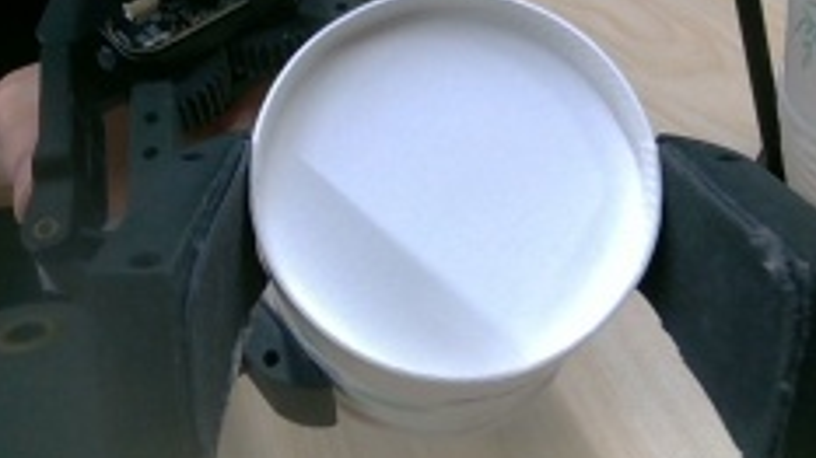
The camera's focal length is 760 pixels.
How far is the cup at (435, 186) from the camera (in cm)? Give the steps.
Real size ≈ 4.7 cm
Edges: (299, 50), (586, 337)
Size in pixels = sqrt((586 - 299)^2 + (337 - 50)^2) = 406 px
Depth = focal length * real size / size in pixels = 760 * 4.7 / 406 = 8.8 cm
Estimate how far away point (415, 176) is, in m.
0.09
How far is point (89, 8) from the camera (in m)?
0.19
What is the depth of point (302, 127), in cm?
9.3
